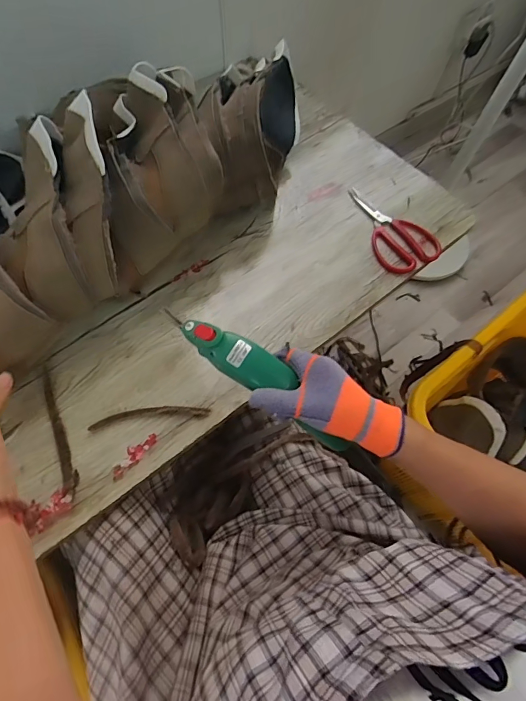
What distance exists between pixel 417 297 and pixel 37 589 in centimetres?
121.5

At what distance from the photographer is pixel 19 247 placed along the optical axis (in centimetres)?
46.2

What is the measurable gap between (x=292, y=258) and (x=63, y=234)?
1.137 feet

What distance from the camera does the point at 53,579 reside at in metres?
0.542

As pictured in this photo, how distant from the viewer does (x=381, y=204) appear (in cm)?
76.6

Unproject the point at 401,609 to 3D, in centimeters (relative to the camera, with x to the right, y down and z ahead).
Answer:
(9.1, 17.1, 28.9)

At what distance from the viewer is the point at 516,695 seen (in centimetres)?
22.1

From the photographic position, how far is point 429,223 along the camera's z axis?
73.7 centimetres

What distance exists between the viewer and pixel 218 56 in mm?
839

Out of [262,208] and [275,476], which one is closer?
[275,476]

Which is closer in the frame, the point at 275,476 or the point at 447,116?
the point at 275,476

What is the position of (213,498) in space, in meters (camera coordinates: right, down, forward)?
(-0.068, 0.200, 0.578)

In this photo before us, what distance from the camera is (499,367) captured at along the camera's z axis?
1051mm

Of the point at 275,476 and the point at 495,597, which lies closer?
the point at 495,597

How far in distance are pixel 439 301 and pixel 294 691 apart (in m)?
1.237

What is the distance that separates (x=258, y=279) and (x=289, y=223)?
13.3cm

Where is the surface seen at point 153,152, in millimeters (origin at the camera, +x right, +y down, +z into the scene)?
(-141, -256, 528)

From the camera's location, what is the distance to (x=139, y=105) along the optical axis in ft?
1.814

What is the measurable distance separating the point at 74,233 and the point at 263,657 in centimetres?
43.4

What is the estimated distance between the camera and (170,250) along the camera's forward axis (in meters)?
0.560

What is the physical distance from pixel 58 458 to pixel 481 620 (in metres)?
0.437

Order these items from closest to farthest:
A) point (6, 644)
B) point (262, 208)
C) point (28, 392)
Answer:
point (6, 644) < point (28, 392) < point (262, 208)

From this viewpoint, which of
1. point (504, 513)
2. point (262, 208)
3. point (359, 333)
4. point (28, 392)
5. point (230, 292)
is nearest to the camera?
point (504, 513)
